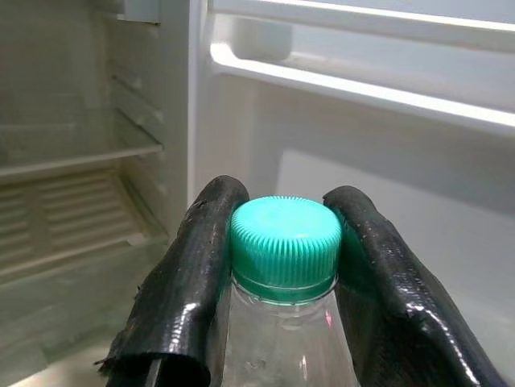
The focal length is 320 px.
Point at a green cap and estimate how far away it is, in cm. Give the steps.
Position in the image: (285, 238)
Endpoints: (232, 249), (339, 249)
Size in the image = 339 - 232 = 107 px
Actual size: about 2.6 cm
Depth = focal length * actual size / size in the image = 320 * 2.6 / 107 = 7.8 cm
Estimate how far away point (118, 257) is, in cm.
55.6
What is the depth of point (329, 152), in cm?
31.9
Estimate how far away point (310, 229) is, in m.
0.077
